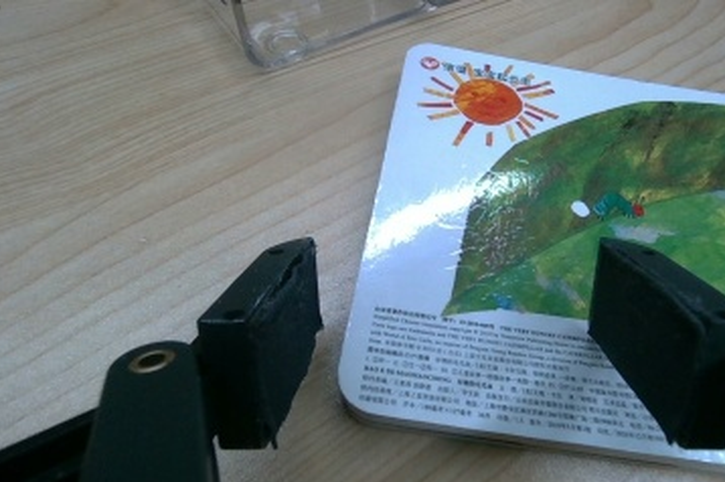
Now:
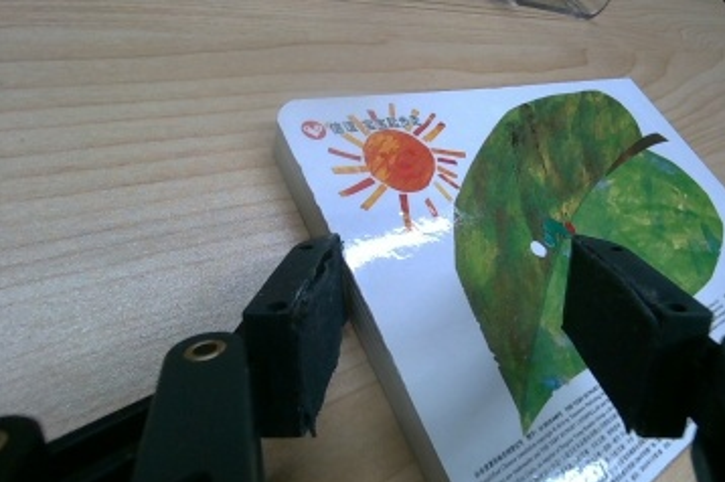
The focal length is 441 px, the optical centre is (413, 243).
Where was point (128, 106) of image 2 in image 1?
[245, 223]
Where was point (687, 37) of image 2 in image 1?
out of view
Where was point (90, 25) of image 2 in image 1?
[191, 156]
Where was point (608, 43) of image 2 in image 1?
out of view
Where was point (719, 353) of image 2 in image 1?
on the gripper
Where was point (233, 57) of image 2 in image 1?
[314, 140]
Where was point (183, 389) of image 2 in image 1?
on the gripper
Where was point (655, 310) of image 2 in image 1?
on the gripper
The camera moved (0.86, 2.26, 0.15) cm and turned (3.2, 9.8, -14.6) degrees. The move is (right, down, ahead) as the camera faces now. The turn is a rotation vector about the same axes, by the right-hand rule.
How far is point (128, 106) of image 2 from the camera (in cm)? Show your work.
Match in image 1: (245, 223)
Lens distortion: small
Without the rotation = (245, 223) rotated by (-3.2, -9.8, 14.6) degrees = (162, 192)
Parallax in y = 192 - 106 = 86 px
Pixels from centre = 192 - 243 = -51 px
Depth = (focal length * move down - pixels from centre * move ahead) / parallax = (441 * 2.26 - (-51) * 0.15) / 86 = (996.66 - (-7.65)) / 86 = 1004.31 / 86 = 11.7 cm
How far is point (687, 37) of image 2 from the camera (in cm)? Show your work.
Match in image 1: out of view, so can't triangulate
Depth by eye ≈ 34.0 cm
